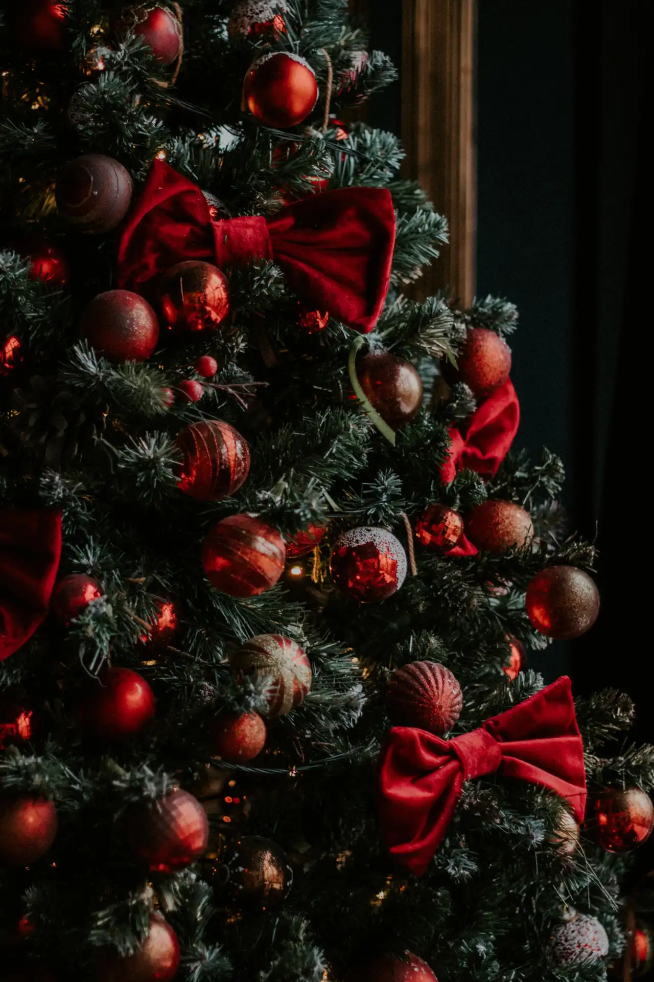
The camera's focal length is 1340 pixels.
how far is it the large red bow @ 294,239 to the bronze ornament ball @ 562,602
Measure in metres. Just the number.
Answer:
0.414
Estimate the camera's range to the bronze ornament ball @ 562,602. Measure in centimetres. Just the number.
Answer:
124.4
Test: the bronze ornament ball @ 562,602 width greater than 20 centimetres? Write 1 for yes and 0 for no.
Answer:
0
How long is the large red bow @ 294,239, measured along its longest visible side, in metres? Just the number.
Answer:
0.242
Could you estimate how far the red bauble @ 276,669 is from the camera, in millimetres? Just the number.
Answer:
1107
